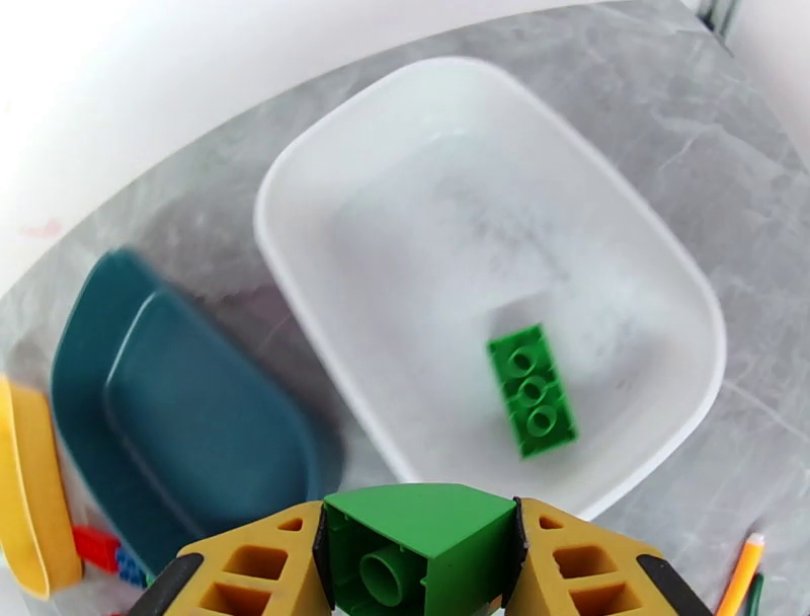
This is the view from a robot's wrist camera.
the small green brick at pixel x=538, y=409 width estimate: 31 mm.
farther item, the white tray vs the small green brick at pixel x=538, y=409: The white tray.
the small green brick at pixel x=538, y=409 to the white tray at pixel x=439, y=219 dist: 129 mm.
